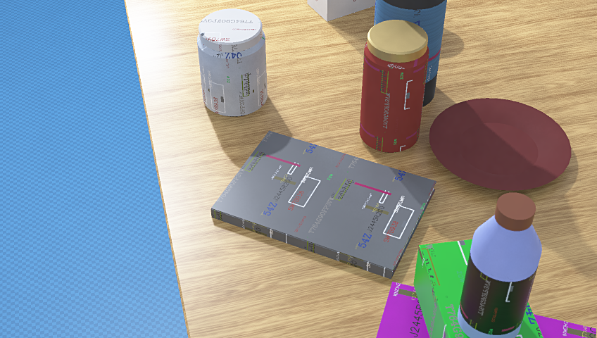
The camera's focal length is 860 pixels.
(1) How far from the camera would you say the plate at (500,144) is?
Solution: Depth: 108.0 cm.
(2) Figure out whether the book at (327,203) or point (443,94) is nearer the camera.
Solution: That would be the book at (327,203).
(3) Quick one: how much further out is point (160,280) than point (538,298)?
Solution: My estimate is 103.0 cm.
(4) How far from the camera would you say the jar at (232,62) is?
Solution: The jar at (232,62) sits about 106.0 cm away.
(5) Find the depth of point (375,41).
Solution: Point (375,41) sits about 98.5 cm away.
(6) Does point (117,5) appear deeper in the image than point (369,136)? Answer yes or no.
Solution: yes
